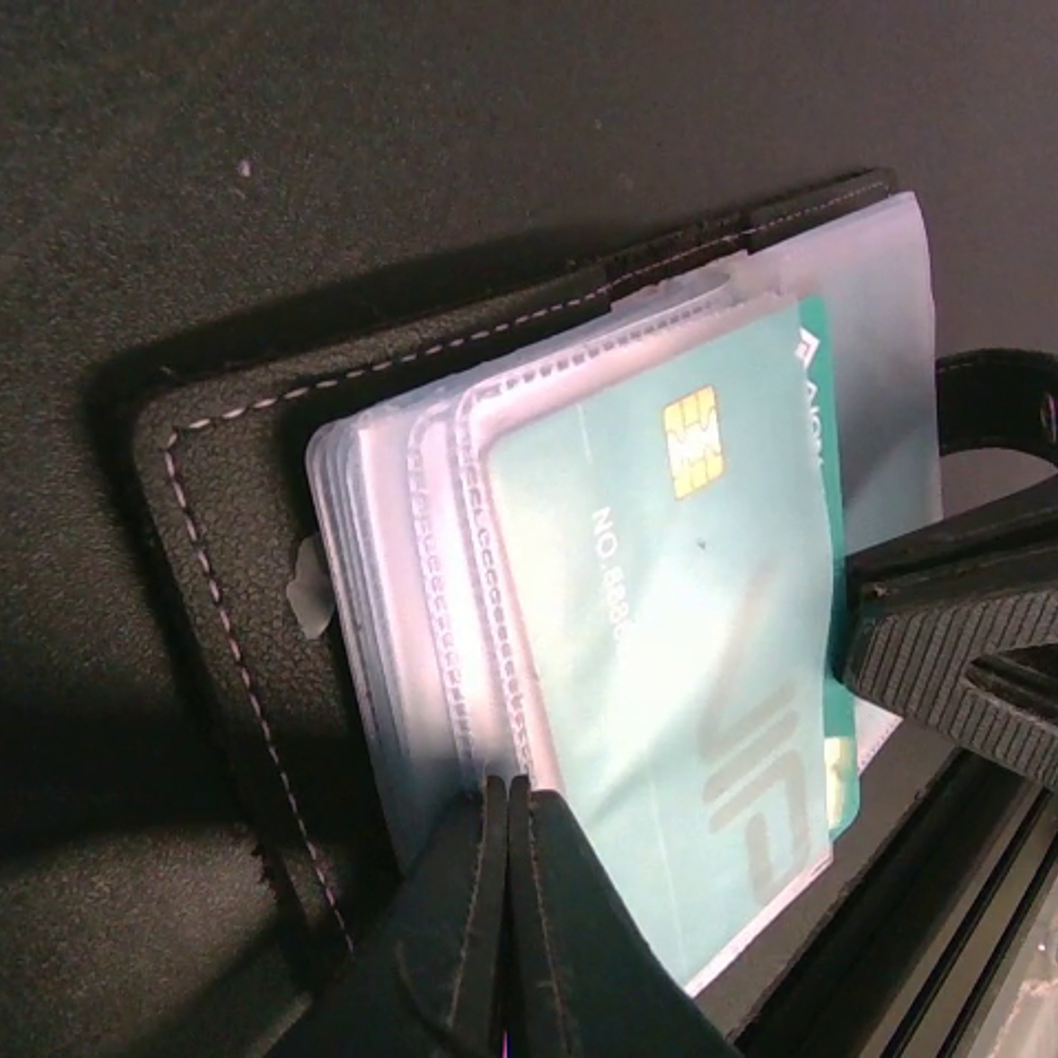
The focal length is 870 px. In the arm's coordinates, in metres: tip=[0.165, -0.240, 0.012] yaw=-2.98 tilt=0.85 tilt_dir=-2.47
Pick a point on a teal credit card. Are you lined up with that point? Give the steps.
Teal credit card: pixel (666, 519)
Going straight down, the gripper lands at: (451, 812)
Gap right in the image ≈ 0.021 m
Gap up in the image ≈ 0.034 m
Image right, in the arm's axes = (cos(yaw), sin(yaw)) = (cos(-2.98), sin(-2.98)) = (-0.987, -0.161)
Image up, in the arm's axes = (-sin(yaw), cos(yaw)) = (0.161, -0.987)
Move = gap right × image right + gap up × image up = 0.021 × (-0.987, -0.161) + 0.034 × (0.161, -0.987) = (-0.015, -0.037) m
New position = tip + move = (0.165, -0.240) + (-0.015, -0.037) = (0.150, -0.277) m
Length of the move = √((-0.015)² + (-0.037)²) = 0.040 m
Lined up (within 0.02 m)? 0.040 ≥ 0.02, so no
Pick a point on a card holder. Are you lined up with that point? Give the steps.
Card holder: pixel (217, 441)
Going straight down, the gripper lands at: (451, 812)
Gap right in the image ≈ -0.029 m
Gap up in the image ≈ 0.042 m
Image right, in the arm's axes = (cos(yaw), sin(yaw)) = (cos(-2.98), sin(-2.98)) = (-0.987, -0.161)
Image up, in the arm's axes = (-sin(yaw), cos(yaw)) = (0.161, -0.987)
Move = gap right × image right + gap up × image up = -0.029 × (-0.987, -0.161) + 0.042 × (0.161, -0.987) = (0.035, -0.037) m
New position = tip + move = (0.165, -0.240) + (0.035, -0.037) = (0.200, -0.277) m
Length of the move = √(0.035² + (-0.037)²) = 0.051 m
Lined up (within 0.02 m)? 0.051 ≥ 0.02, so no
